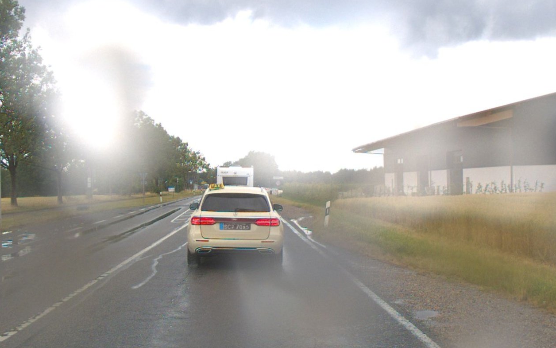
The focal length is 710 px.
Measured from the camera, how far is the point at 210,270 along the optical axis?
12594mm

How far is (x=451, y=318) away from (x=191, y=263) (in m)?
5.31

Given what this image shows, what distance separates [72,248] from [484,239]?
11887 millimetres

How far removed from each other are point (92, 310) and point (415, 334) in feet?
12.5

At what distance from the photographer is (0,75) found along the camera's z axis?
43.6 metres

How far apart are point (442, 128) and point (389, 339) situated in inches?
2844

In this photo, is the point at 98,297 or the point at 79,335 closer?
the point at 79,335

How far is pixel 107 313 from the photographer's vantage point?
8453 millimetres

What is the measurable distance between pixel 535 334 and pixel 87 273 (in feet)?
24.9

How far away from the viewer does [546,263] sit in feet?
49.0

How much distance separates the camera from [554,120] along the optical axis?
209 feet

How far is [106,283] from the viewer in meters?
10.8

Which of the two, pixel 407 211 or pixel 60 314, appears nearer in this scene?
pixel 60 314

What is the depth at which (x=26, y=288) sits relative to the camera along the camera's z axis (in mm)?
10666

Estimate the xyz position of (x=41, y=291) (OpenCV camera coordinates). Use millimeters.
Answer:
(-3501, 1654, 10432)

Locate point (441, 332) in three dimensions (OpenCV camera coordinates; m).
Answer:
(1.77, 1.63, 7.81)

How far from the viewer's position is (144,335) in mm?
7313

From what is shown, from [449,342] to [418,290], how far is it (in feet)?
12.6

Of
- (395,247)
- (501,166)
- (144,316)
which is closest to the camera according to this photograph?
(144,316)

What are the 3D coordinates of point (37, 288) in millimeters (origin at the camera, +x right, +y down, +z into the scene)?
(-3624, 1651, 10626)

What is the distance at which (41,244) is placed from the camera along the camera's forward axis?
1986cm

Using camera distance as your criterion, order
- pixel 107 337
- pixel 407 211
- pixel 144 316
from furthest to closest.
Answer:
pixel 407 211, pixel 144 316, pixel 107 337
